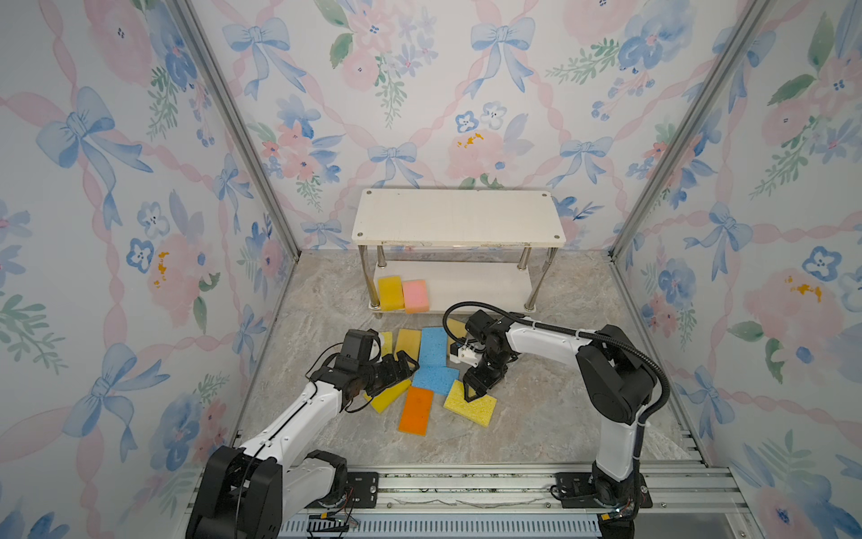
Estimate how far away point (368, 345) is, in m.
0.700
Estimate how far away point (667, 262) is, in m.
1.006
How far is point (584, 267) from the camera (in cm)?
119.4
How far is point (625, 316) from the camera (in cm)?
105.9
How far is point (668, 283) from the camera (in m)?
0.999
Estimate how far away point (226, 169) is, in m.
0.869
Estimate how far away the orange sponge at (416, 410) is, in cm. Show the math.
Opposite edges: (412, 432), (421, 387)
True size ≈ 11.4 cm
Size in the image = sqrt((421 - 412)^2 + (432 - 387)^2) = 46 px
Focal length ≈ 340 px
Depth = focal length * true size / size in the image = 340 * 11.4 / 46 = 84.3 cm
